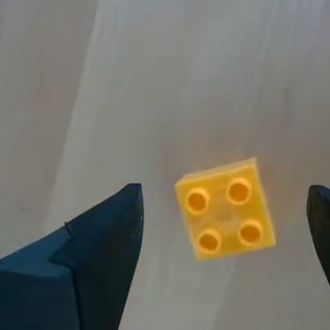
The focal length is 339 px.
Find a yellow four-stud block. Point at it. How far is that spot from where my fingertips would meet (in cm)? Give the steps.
Where the fingertips would meet: at (225, 204), depth ≈ 11.0 cm
Yellow four-stud block: at (224, 208), depth ≈ 12.4 cm
Forward = object depth − fingertip depth = 12.4 − 11.0 = 1.4 cm
Right of the fingertips ≈ 0.1 cm
Down from the fingertips ≈ 0.4 cm
Straight-line distance = √(forward² + right² + down²) = √(1.4² + 0.1² + 0.4²) = 1.5 cm
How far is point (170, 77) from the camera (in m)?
0.14
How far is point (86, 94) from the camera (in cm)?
15.4
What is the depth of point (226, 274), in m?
0.15
